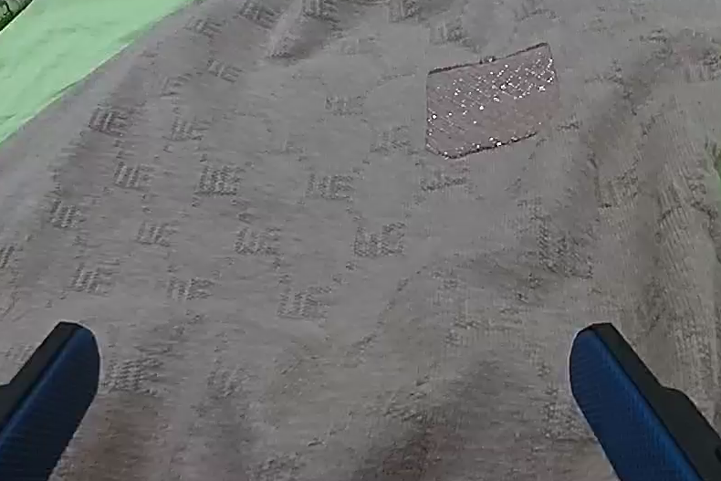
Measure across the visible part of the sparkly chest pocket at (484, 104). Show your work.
Real size ≈ 7.7 cm
Edge pixels: (426, 119), (558, 86)
Size in the image = √((558 - 426)² + (119 - 86)²) = 136 px
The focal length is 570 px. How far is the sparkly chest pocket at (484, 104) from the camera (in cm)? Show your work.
Depth = focal length × real size / size in the image = 570 × 7.7 / 136 = 32.3 cm
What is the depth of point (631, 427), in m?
0.08
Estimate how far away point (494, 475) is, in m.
0.15
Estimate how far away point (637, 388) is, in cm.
8.2
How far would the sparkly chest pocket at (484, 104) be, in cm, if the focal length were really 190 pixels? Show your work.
Depth = focal length × real size / size in the image = 190 × 7.7 / 136 = 10.8 cm
